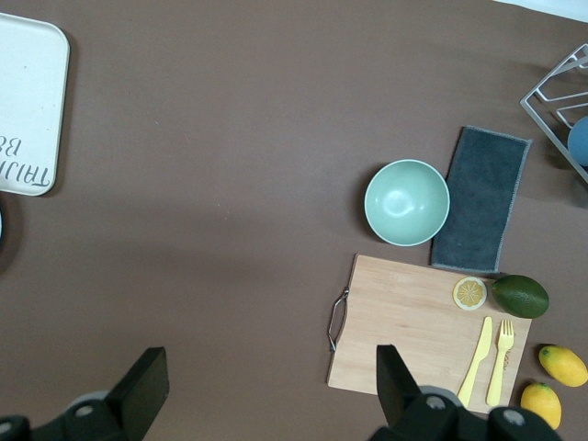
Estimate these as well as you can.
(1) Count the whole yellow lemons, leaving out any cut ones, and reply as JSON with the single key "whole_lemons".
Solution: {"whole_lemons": 2}
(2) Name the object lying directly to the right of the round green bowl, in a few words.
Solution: a dark teal cloth
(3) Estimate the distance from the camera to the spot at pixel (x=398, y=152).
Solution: I'd say 58cm.
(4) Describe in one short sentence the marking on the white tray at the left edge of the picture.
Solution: The white tray has dark lettering printed along its lower end.
